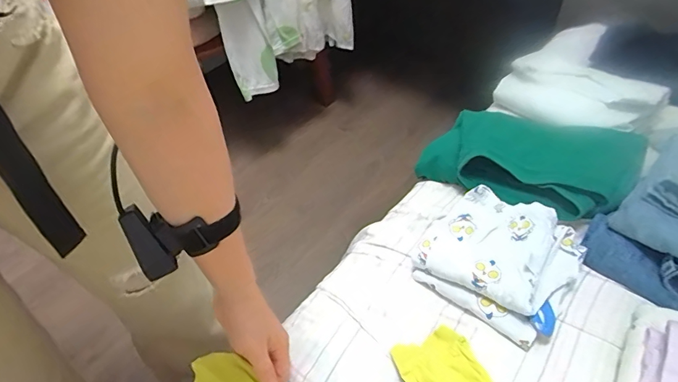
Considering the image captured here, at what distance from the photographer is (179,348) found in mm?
713

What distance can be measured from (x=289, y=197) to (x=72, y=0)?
3.781 feet

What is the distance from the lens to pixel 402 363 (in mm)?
487

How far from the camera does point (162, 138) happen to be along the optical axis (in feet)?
1.113

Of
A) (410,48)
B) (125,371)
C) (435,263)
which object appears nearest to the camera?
(435,263)

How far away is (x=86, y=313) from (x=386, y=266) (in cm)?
85.2

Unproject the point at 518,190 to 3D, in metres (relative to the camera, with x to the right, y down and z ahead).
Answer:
(0.259, 0.000, 0.637)

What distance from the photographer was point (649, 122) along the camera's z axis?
0.748 metres

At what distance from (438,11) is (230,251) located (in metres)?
1.247

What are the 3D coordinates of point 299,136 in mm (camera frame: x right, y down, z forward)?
(-144, -197, 1591)

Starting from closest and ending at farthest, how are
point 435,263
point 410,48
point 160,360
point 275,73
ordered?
point 435,263 < point 160,360 < point 275,73 < point 410,48

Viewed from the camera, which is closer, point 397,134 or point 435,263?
point 435,263

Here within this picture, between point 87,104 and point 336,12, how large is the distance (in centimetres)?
103.2

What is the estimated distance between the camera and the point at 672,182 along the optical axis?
0.495 meters

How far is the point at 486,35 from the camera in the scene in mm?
1275

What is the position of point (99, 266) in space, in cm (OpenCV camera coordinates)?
(-28.4, 8.9, 52.3)

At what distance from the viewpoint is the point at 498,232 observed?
1.858 feet

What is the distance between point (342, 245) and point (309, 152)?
44.1cm

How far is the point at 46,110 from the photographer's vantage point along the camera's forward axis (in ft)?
1.308

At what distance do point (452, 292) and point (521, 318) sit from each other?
82 mm

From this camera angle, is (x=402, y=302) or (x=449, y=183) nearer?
(x=402, y=302)

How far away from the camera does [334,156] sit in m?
1.532

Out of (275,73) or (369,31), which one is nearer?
(275,73)
